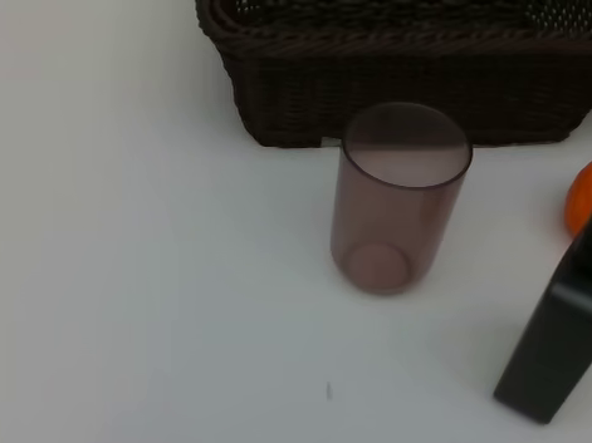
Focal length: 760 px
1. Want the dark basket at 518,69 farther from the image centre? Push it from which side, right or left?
Left.
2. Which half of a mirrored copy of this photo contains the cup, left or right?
Left.
